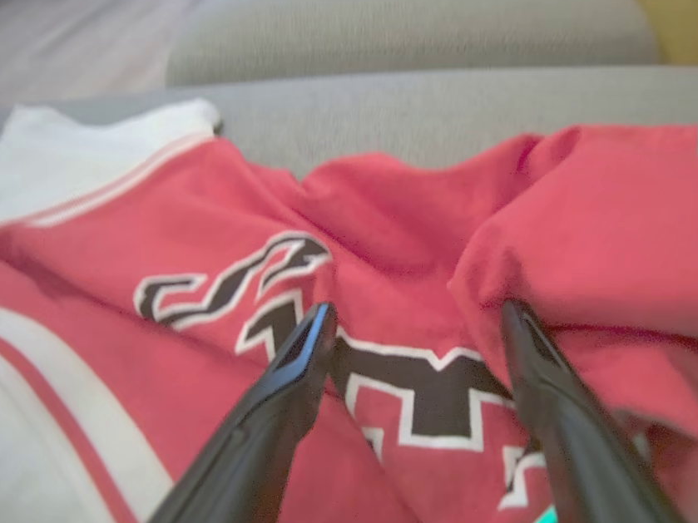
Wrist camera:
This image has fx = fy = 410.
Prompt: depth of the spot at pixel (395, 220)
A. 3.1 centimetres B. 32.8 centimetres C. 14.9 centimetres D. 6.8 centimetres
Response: C. 14.9 centimetres

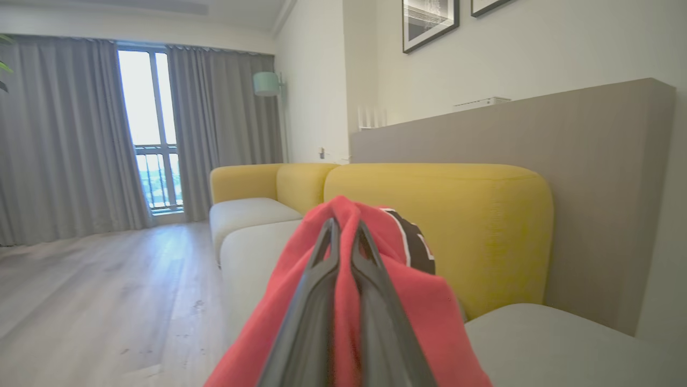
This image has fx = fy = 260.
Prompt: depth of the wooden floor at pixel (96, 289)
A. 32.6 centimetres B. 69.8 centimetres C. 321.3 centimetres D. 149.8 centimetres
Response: D. 149.8 centimetres

